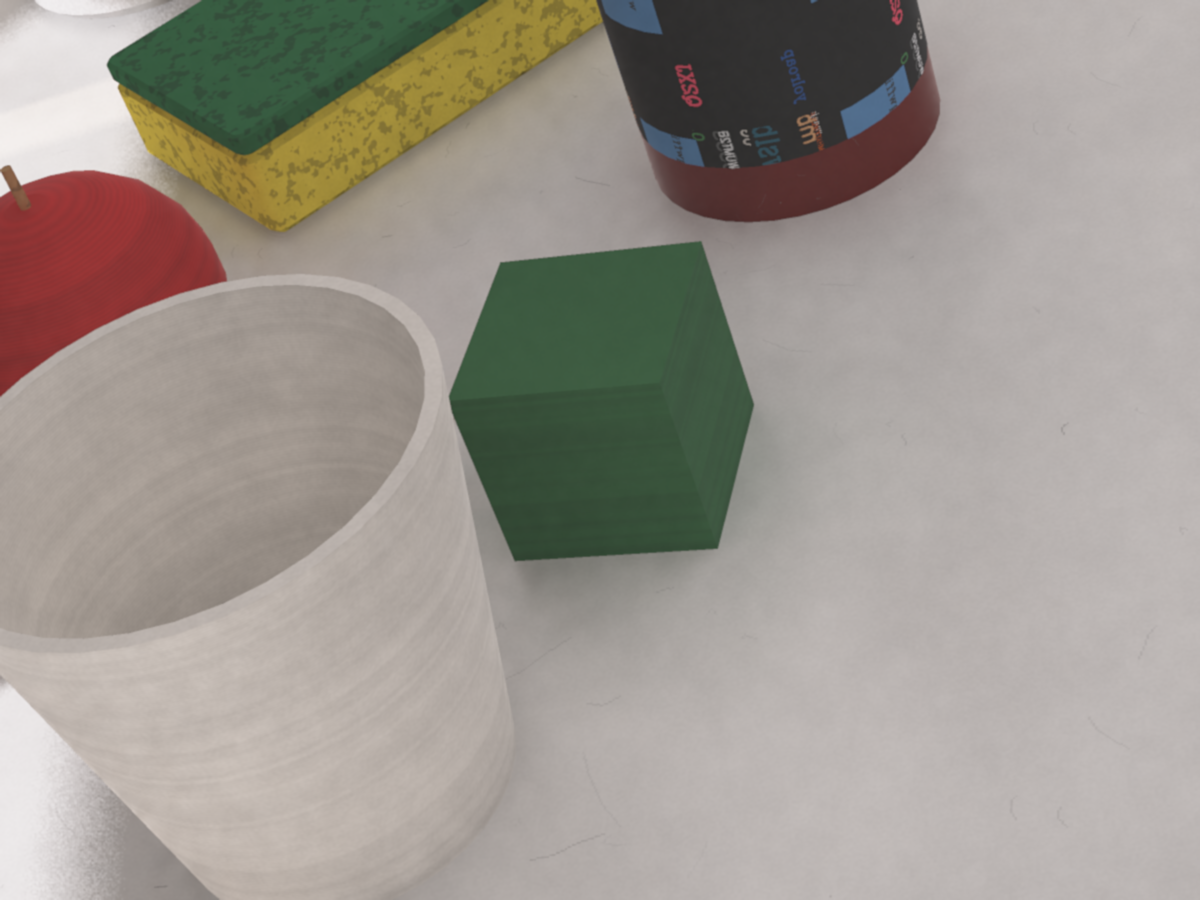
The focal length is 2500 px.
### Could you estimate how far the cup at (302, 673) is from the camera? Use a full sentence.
Measured from the camera, the cup at (302, 673) is 0.387m away.

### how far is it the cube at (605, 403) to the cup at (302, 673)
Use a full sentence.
The distance from the cube at (605, 403) to the cup at (302, 673) is 0.096m.

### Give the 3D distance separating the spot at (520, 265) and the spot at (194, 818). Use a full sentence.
Going straight from the spot at (520, 265) to the spot at (194, 818) covers 0.137m.

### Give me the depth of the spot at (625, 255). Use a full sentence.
The spot at (625, 255) appears at a camera distance of 0.486m.

